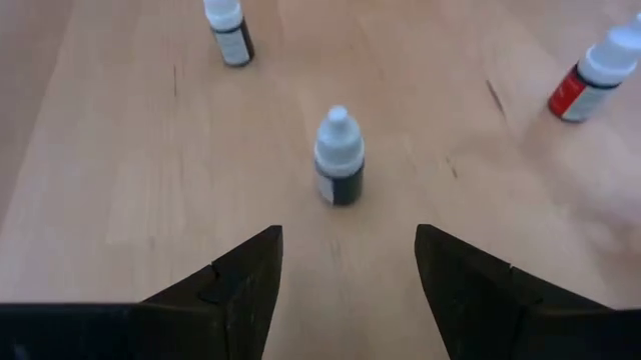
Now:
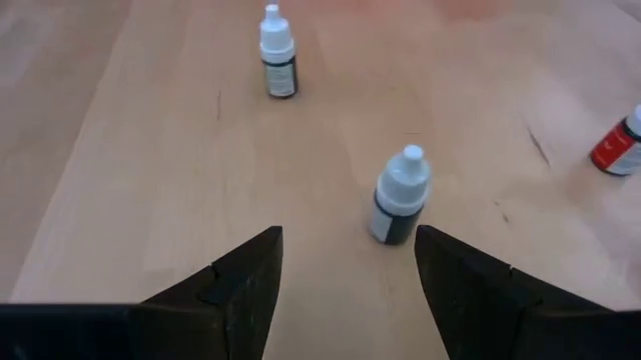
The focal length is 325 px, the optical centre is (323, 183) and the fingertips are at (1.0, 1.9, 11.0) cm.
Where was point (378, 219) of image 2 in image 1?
[322, 182]
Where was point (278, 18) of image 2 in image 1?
out of view
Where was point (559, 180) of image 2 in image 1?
[513, 130]
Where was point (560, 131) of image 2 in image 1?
[518, 81]
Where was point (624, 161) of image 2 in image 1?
[578, 107]
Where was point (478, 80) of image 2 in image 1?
[438, 32]
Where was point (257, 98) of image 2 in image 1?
[213, 68]
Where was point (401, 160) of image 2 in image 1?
[328, 123]
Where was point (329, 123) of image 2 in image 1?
[284, 88]
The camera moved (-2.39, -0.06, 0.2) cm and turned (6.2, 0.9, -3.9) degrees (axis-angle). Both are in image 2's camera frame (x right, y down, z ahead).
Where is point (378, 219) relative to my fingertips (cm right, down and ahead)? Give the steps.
Match in image 1: (322, 182)
Lens distortion: small
Corrected for the turn = (322, 182) rotated by (-6.2, -0.9, 3.9) degrees = (316, 217)
Shift in x = 316 - 378 = -62 px
Pixels from centre = 316 - 323 = -7 px
Depth = (focal length * move right - pixels from centre * move ahead) / shift = (325 * (-2.39) - (-7) * 0.2) / (-62) = (-776.75 - (-1.4)) / (-62) = -775.35 / (-62) = 12.5 cm
Right of the camera = (x - centre x) * depth / focal length = (378 - 323) * 12.5 / 325 = 2.1 cm
Down from the camera = (y - centre y) * depth / focal length = (219 - 183) * 12.5 / 325 = 1.4 cm
From the fingertips = (right, down, depth) - fingertips = (2.1, 1.4, 12.5) - (1.0, 1.9, 11.0) = (1.1, -0.5, 1.5) cm
Between the fingers? no
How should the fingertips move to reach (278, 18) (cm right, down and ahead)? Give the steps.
Match in image 1: out of view, so can't triangulate
Depth by eye ≈ 16.1 cm
Right of the camera = (x - centre x) * depth / focal length = (278 - 323) * 16.1 / 325 = -2.2 cm
Down from the camera = (y - centre y) * depth / focal length = (18 - 183) * 16.1 / 325 = -8.2 cm
From the fingertips = (right, down, depth) - fingertips = (-2.2, -8.2, 16.1) - (1.0, 1.9, 11.0) = (-3.2, -10.1, 5.1) cm
Between the fingers? no
